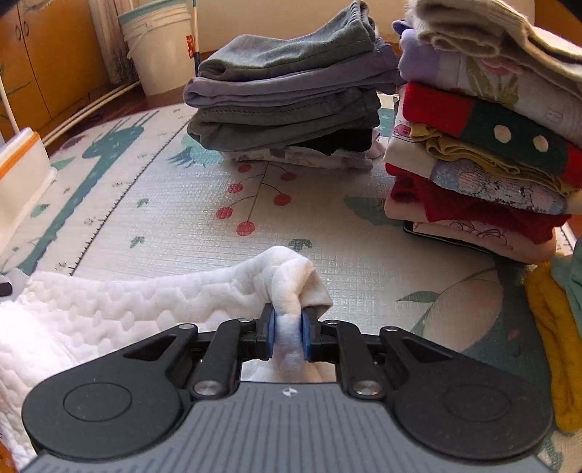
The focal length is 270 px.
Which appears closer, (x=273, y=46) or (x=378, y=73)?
(x=378, y=73)

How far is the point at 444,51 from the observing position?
0.417 ft

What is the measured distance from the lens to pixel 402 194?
10.17 inches

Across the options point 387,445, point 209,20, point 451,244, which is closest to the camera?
point 387,445

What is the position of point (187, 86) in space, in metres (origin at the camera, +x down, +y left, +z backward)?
(-0.208, 0.131, -0.295)

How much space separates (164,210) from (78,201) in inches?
10.62

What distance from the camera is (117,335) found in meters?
0.19

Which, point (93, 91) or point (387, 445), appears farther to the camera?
point (93, 91)

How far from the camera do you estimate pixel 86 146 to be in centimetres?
67.3

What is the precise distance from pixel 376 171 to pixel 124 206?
410mm

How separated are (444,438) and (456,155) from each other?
0.21 metres

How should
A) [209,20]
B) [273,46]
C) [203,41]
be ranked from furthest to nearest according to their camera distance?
[203,41] → [209,20] → [273,46]

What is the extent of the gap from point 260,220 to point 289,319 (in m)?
0.22

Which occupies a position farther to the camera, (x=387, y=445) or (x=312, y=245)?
(x=312, y=245)

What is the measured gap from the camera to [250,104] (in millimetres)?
308

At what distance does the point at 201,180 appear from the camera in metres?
0.41

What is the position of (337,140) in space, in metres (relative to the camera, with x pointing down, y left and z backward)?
(-0.136, -0.065, -0.329)

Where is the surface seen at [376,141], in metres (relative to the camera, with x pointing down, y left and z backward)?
(-0.168, -0.146, -0.401)

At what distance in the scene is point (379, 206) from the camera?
1.083 feet

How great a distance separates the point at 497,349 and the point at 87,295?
0.41 meters

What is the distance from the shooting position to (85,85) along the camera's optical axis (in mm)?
1063

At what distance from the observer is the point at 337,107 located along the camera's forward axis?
0.935 ft

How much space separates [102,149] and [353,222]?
0.72m
